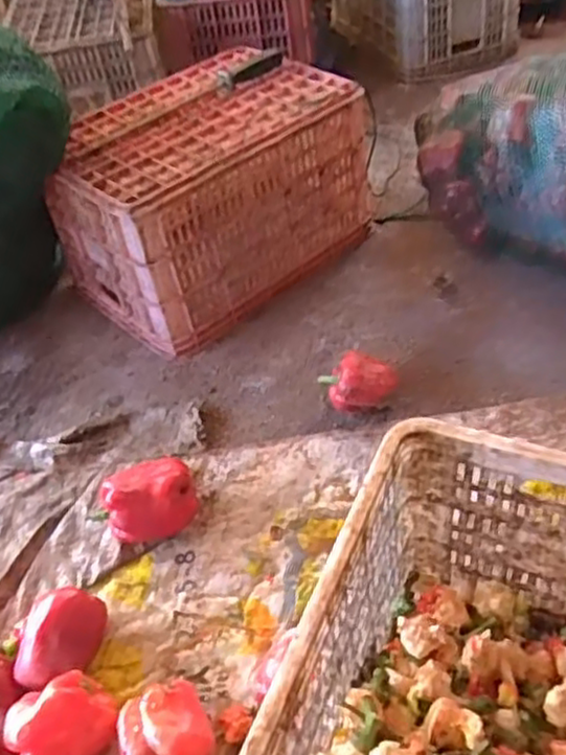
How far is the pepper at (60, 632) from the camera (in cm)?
88.1
